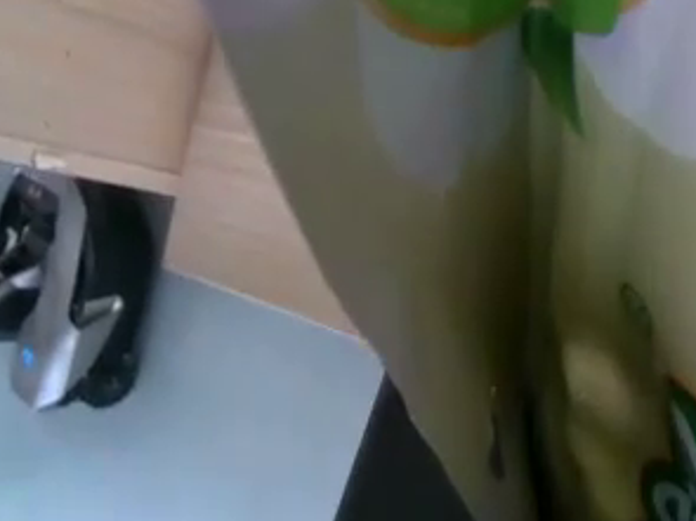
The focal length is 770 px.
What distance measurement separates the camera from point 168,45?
2.326 feet

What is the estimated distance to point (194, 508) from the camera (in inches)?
68.87

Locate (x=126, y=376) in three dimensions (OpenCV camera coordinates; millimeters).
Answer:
(-501, 265, 1911)

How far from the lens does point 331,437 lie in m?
1.515

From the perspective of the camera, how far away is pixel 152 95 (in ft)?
2.352

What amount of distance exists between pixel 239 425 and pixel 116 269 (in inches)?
18.09

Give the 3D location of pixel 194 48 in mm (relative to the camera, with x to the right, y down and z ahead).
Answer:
(-135, -193, 723)

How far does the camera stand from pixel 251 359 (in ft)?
5.560

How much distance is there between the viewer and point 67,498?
6.823 feet

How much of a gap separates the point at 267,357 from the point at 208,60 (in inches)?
39.54

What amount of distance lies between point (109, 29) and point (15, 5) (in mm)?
72

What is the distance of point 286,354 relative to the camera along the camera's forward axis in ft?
5.337

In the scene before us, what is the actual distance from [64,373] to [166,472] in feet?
1.013

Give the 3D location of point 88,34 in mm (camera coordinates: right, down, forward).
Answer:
(-208, -186, 665)

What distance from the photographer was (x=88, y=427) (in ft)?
6.764

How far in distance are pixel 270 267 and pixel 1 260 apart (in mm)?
1469

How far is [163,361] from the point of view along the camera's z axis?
1893 mm

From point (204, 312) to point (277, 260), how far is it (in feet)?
4.049
